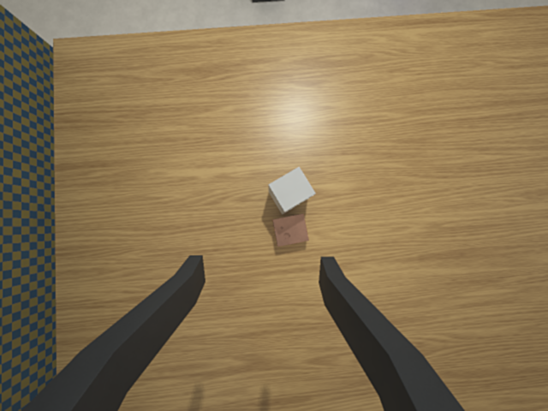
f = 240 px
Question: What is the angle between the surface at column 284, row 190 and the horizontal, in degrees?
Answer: 0°

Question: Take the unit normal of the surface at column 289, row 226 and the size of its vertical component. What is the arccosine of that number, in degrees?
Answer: 0°

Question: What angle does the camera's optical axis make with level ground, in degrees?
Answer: 85°

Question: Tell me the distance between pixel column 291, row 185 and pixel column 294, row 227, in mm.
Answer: 95 mm

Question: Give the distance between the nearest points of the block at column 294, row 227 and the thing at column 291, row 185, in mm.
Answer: 7 mm

